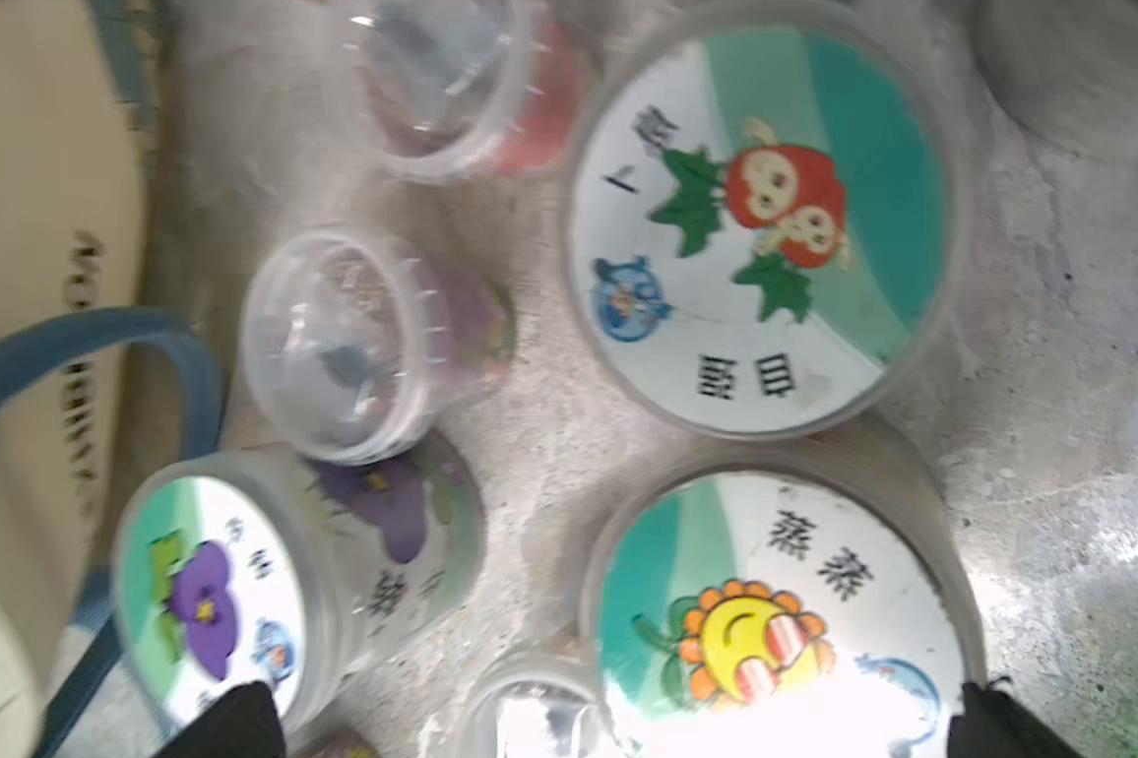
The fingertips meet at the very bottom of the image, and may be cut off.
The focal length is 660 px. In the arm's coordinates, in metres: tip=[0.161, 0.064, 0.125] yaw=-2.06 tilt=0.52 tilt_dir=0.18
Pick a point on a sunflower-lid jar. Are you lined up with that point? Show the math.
Sunflower-lid jar: pixel (775, 670)
Where the gripper would land: (698, 600)
Gap right in the image ≈ 0.017 m
Gap up in the image ≈ -0.010 m
Image right, in the arm's axes = (cos(yaw), sin(yaw)) = (cos(-2.06), sin(-2.06)) = (-0.470, -0.883)
Image up, in the arm's axes = (-sin(yaw), cos(yaw)) = (0.883, -0.470)
Move = gap right × image right + gap up × image up = 0.017 × (-0.470, -0.883) + (-0.010) × (0.883, -0.470) = (-0.017, -0.010) m
New position = tip + move = (0.161, 0.064) + (-0.017, -0.010) = (0.144, 0.054) m
Distance to move = √((-0.017)² + (-0.010)²) = 0.01972 m
Lined up (within 0.02 m)? 0.01972 < 0.02, so yes
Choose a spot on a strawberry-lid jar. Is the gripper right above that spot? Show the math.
Strawberry-lid jar: pixel (763, 221)
Where the gripper would land: (698, 600)
Gap right in the image ≈ 0.012 m
Gap up in the image ≈ 0.073 m
Image right, in the arm's axes = (cos(yaw), sin(yaw)) = (cos(-2.06), sin(-2.06)) = (-0.470, -0.883)
Image up, in the arm's axes = (-sin(yaw), cos(yaw)) = (0.883, -0.470)
Move = gap right × image right + gap up × image up = 0.012 × (-0.470, -0.883) + 0.073 × (0.883, -0.470) = (0.059, -0.045) m
New position = tip + move = (0.161, 0.064) + (0.059, -0.045) = (0.220, 0.019) m
Distance to move = √(0.059² + (-0.045)²) = 0.074 m
Lined up (within 0.02 m)? 0.074 ≥ 0.02, so no
